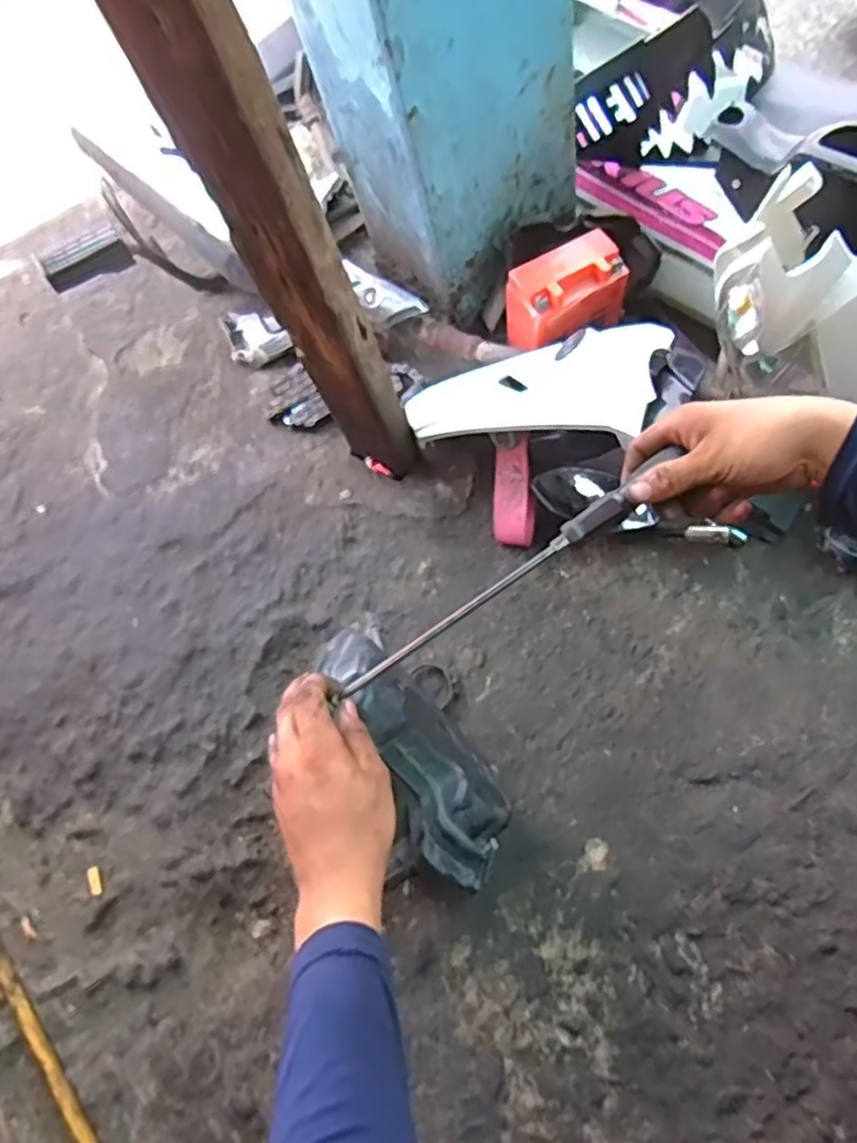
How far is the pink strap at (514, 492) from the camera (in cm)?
74.0
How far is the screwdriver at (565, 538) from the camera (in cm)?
50.2
